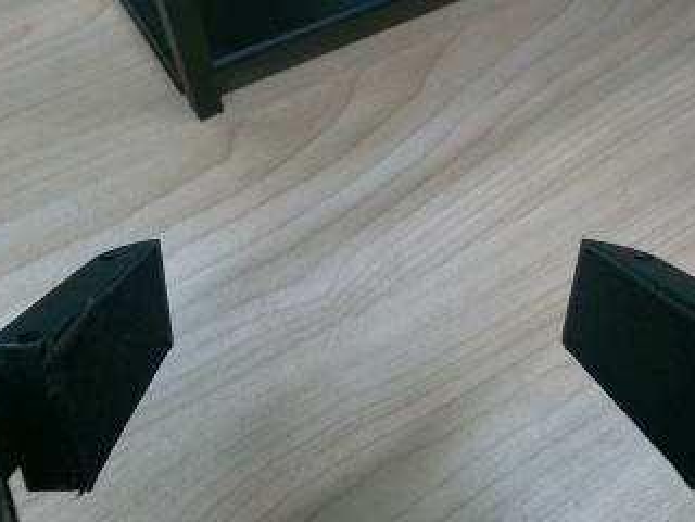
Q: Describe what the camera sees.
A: The camera looks down at a pale surface with a wood-grain pattern. A black gripper finger comes in from each side, and the surface between them is bare. At the top, part of a dark, framed object with a corner post is in view.
Q: Measured from the camera, is point [583, 116] farther than point [485, 235]? Write 1 for yes and 0 for no.
A: 1
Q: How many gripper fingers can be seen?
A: Two.
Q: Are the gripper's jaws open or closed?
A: Open, with nothing between them.
Q: Point [342, 203] and point [296, 22]: which one is nearer to the camera?
A: point [342, 203]
Q: Distance from camera: which is greater, point [211, 436] or the rack leg seen at [194, 66]?
A: rack leg seen at [194, 66]
